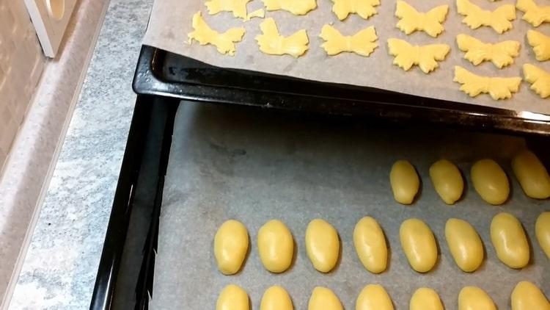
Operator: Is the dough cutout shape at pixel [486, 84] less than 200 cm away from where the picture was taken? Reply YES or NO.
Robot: YES
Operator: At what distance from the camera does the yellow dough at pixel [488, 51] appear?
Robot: around 70 cm
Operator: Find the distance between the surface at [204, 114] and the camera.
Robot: around 86 cm
